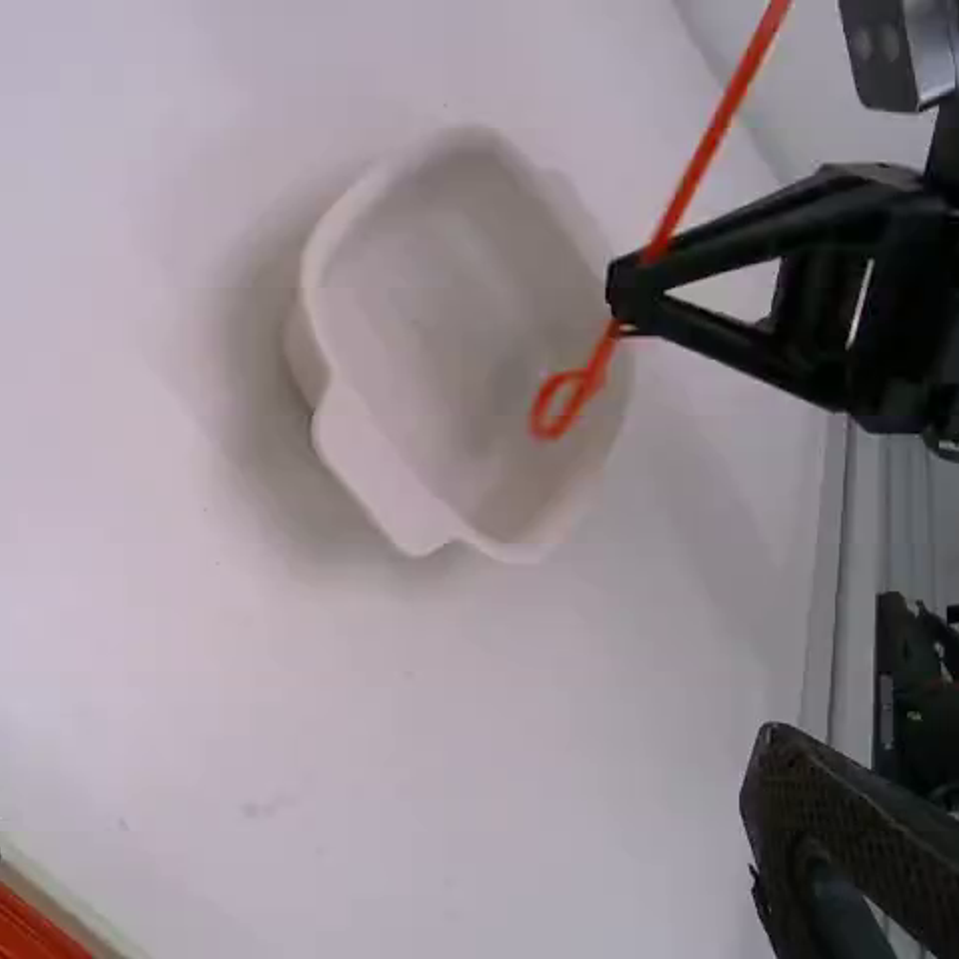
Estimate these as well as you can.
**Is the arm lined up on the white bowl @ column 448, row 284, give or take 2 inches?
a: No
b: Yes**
b

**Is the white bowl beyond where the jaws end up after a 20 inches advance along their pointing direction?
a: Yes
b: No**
b

